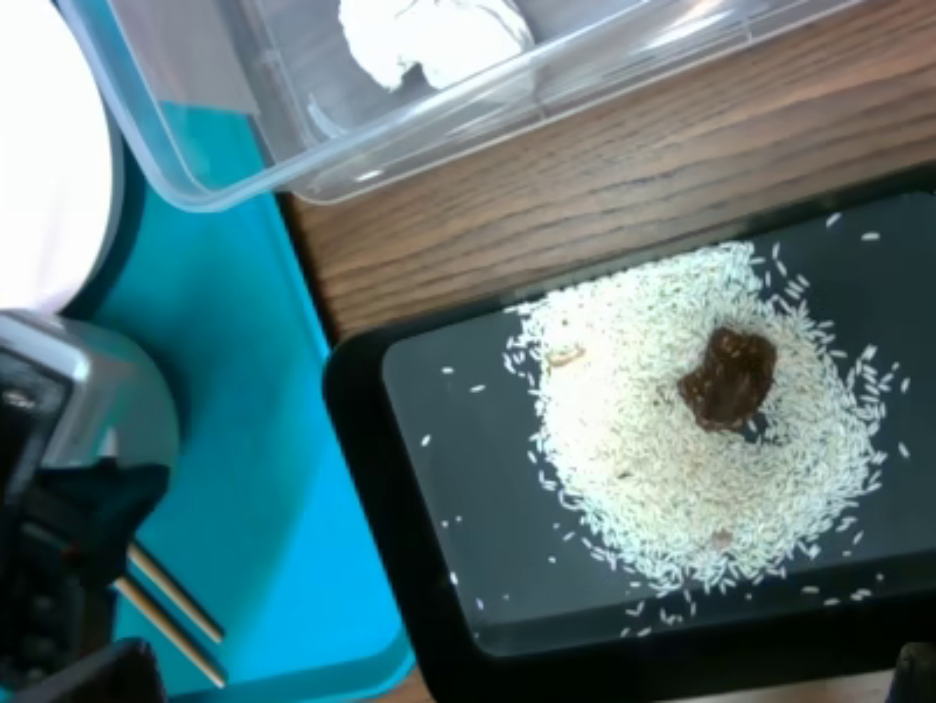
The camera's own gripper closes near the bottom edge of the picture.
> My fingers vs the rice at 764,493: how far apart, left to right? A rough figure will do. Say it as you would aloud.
right by one hundred four millimetres
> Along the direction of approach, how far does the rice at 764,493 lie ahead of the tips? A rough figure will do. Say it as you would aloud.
two hundred twelve millimetres
